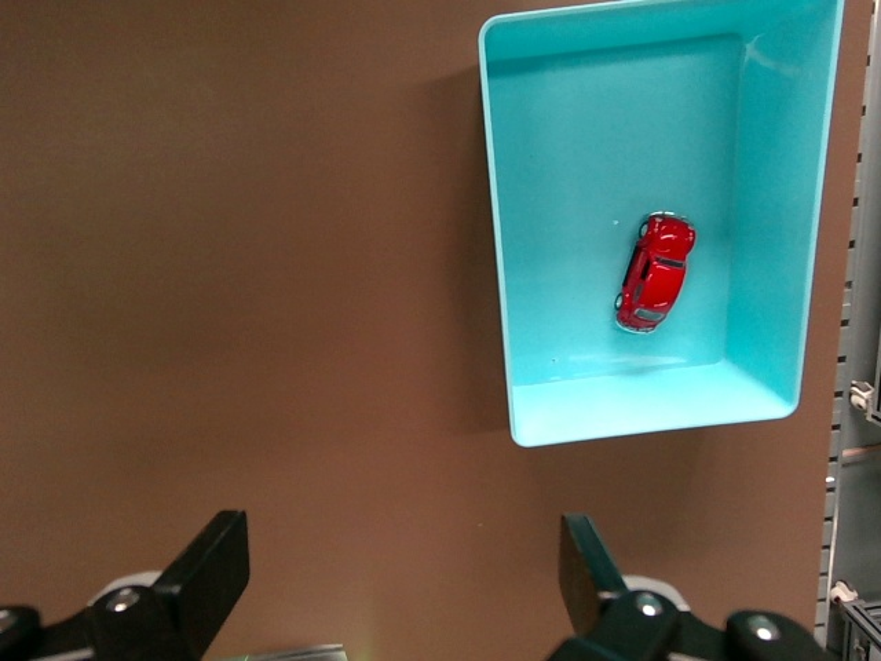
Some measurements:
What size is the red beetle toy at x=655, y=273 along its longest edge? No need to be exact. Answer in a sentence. In the real world, the longest dimension of the red beetle toy at x=655, y=273 is about 0.11 metres.
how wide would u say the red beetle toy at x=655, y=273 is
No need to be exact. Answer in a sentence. The red beetle toy at x=655, y=273 has a width of 0.05 metres.
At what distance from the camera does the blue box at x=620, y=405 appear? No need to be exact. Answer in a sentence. The blue box at x=620, y=405 is at a depth of 0.48 metres.
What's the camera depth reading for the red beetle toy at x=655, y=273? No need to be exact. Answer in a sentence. The red beetle toy at x=655, y=273 lies at roughly 0.46 metres from the camera.
